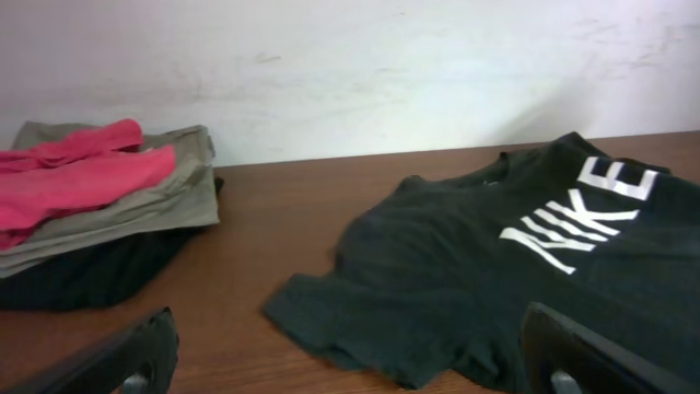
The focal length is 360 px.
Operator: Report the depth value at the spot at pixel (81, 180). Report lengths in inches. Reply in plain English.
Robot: The range from the camera to the spot at pixel (81, 180) is 15.4 inches.
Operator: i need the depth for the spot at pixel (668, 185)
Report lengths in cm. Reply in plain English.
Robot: In camera coordinates, the spot at pixel (668, 185) has a depth of 41.3 centimeters.
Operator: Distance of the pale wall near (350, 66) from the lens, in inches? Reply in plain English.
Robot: Seen from the camera, the pale wall near (350, 66) lies at a depth of 22.6 inches.
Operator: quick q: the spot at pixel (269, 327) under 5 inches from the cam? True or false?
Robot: false
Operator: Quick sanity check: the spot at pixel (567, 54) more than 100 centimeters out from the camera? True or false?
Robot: false
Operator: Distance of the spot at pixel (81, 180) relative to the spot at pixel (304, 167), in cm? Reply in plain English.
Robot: The distance separating the spot at pixel (304, 167) and the spot at pixel (81, 180) is roughly 31.3 centimeters.
